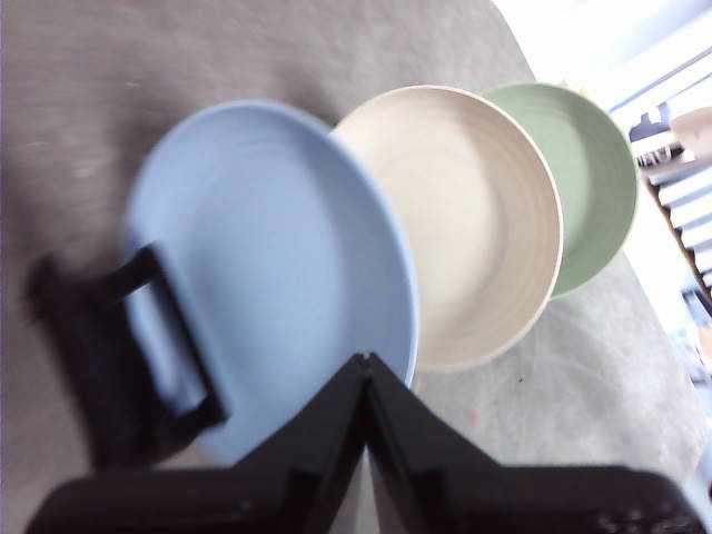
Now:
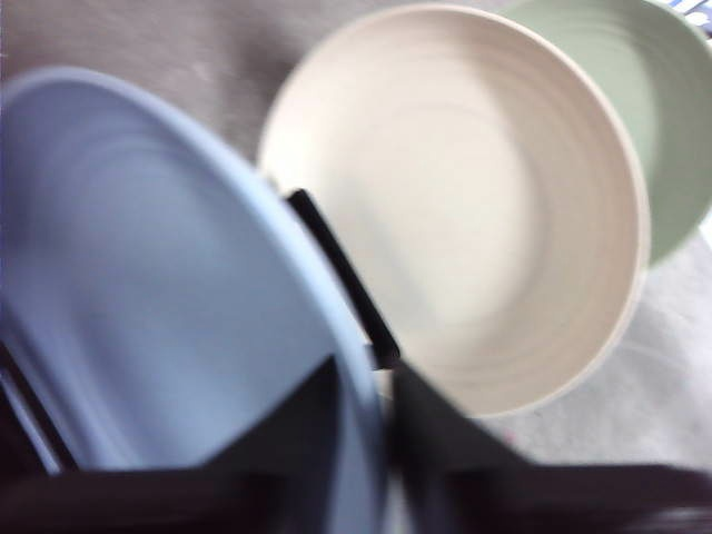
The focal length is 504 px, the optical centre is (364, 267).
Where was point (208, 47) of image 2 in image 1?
[267, 97]
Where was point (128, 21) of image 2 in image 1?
[213, 73]
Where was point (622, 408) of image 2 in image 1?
[565, 412]
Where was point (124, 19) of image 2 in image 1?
[210, 71]
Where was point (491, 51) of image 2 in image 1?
[473, 118]
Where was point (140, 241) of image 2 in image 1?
[257, 205]
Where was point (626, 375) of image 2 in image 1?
[570, 387]
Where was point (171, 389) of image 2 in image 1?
[260, 303]
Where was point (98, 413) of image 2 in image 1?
[200, 323]
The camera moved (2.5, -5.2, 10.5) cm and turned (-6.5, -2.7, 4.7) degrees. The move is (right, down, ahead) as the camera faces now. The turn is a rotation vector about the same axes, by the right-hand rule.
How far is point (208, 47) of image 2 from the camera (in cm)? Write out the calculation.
Same point in image 1: (267, 97)
Lens distortion: small
Corrected for the turn = (267, 97) rotated by (6.5, 2.7, -4.7) degrees = (271, 40)
Parallax in x = 271 - 208 = 63 px
Pixels from centre = 271 - 364 = -93 px
Depth = (focal length * move right - pixels from centre * move ahead) / parallax = (504 * 2.5 - (-93) * 10.5) / 63 = (1260 - (-976.5)) / 63 = 2236.5 / 63 = 35.5 cm
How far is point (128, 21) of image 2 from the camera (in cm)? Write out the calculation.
Same point in image 1: (213, 73)
Lens distortion: small
Corrected for the turn = (213, 73) rotated by (6.5, 2.7, -4.7) degrees = (213, 20)
Parallax in x = 213 - 128 = 85 px
Pixels from centre = 213 - 364 = -151 px
Depth = (focal length * move right - pixels from centre * move ahead) / parallax = (504 * 2.5 - (-151) * 10.5) / 85 = (1260 - (-1585.5)) / 85 = 2845.5 / 85 = 33.5 cm
